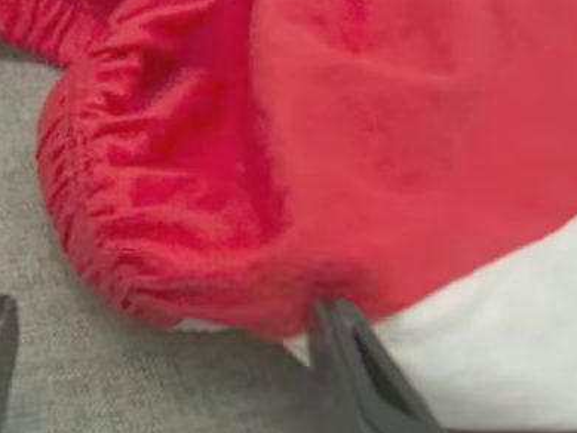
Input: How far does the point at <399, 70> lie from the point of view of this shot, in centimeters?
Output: 13.3
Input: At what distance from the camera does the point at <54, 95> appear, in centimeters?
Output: 13.3
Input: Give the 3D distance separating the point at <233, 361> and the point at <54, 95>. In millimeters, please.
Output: 60
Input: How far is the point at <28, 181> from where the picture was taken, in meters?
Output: 0.143
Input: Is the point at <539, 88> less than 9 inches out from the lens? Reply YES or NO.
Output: YES.
